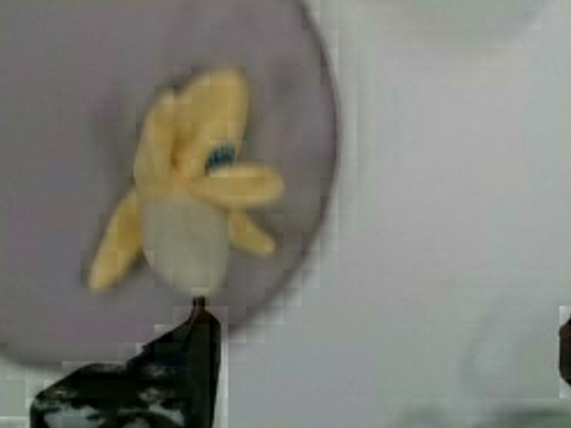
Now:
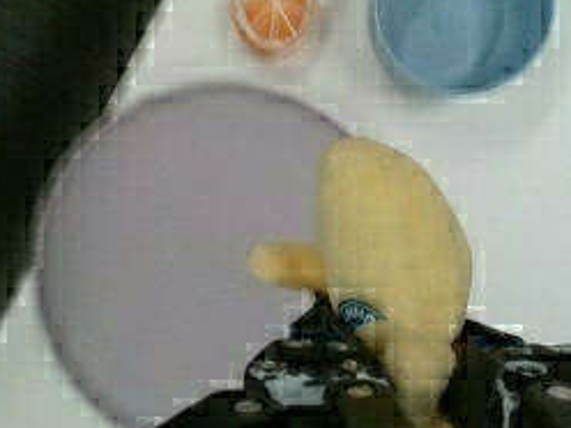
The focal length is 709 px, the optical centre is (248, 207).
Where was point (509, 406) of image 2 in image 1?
on the gripper
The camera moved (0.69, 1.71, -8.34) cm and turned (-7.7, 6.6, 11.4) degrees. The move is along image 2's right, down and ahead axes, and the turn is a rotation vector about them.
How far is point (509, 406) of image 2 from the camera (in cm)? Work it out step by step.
Match in image 1: it moves with the camera, so can't triangulate
Estimated depth: about 12.3 cm
